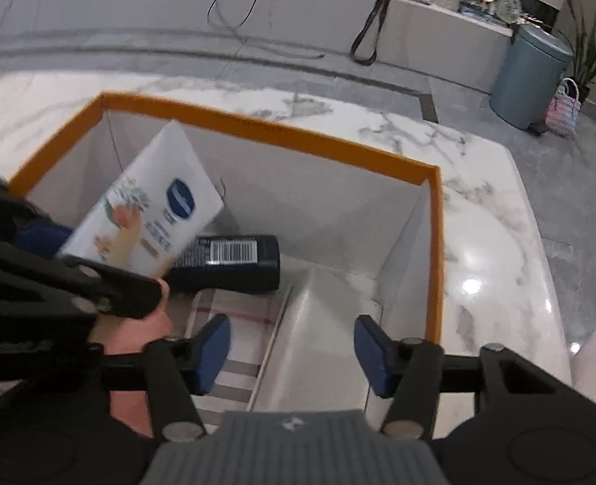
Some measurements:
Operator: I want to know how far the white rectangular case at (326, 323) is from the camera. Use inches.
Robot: 8.2 inches
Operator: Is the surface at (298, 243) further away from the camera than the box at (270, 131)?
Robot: yes
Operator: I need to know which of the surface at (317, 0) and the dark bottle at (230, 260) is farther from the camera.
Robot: the surface at (317, 0)
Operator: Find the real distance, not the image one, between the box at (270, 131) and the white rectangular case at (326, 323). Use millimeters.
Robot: 110 millimeters
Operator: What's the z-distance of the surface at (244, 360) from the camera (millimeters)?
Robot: 208 millimeters
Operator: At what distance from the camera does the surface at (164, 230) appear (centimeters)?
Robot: 14.7 centimeters
